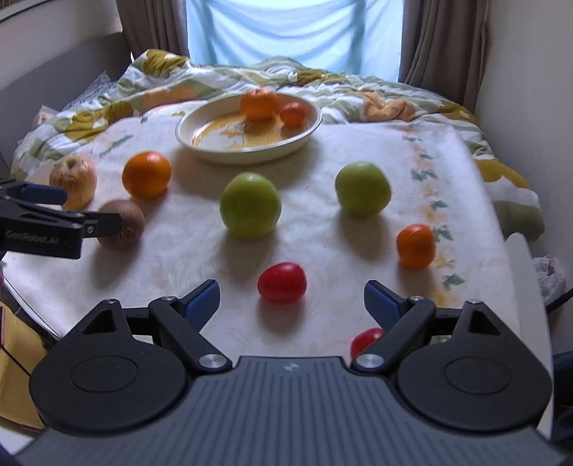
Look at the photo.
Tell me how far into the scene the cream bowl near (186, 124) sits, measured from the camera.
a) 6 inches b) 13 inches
b
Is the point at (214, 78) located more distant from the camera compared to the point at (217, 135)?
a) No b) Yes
b
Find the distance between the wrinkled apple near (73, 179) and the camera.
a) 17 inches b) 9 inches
b
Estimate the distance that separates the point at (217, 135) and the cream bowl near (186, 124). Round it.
2 inches
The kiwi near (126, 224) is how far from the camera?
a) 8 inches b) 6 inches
a
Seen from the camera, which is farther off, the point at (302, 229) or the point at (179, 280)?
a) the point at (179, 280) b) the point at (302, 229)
b
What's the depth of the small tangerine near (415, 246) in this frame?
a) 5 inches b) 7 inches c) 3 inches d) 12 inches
b
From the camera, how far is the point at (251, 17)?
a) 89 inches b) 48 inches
b
